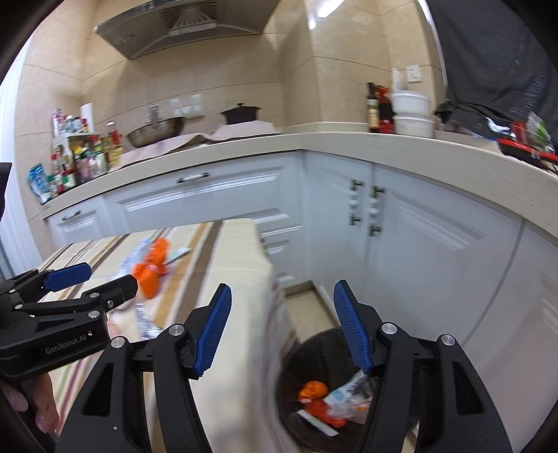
How far away does the black-lined bin sit from the point where this was shot? If something is missing from the image, reply None.
36cm

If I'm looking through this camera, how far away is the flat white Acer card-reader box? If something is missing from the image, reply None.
None

